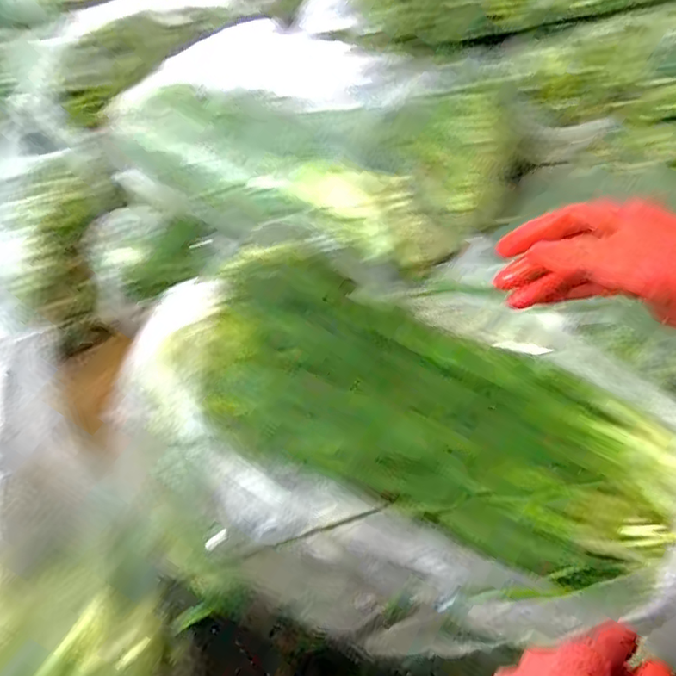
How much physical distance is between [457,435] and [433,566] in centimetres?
13.5

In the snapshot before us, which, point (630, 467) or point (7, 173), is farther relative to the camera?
point (7, 173)

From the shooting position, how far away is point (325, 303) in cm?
65.3

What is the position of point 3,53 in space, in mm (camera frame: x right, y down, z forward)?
(-724, -616, 1234)

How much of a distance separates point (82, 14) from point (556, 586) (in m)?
1.419

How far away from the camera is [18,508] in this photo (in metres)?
0.334

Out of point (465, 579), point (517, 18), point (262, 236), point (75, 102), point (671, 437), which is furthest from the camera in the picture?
point (75, 102)

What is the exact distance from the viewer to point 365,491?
1.754ft

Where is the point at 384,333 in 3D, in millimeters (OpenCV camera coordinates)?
(54, -5, 650)

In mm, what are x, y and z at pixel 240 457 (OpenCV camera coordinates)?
(-96, 118, 568)

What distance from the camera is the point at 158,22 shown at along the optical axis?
1154 millimetres

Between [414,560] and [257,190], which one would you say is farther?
[257,190]

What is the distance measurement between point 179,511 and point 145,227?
1.829 ft

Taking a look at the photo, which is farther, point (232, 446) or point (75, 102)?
point (75, 102)

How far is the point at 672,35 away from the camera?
2.900ft

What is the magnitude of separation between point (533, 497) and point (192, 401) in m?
0.353

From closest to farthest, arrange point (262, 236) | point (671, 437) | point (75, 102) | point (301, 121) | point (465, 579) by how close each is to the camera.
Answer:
point (465, 579) < point (671, 437) < point (262, 236) < point (301, 121) < point (75, 102)

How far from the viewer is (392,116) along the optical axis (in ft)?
2.598

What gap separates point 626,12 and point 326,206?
62.2cm

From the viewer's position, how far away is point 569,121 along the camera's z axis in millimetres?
1011

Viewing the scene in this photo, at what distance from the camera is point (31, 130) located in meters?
1.087

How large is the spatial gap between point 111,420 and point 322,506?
0.254 metres

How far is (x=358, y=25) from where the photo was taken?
1062 millimetres
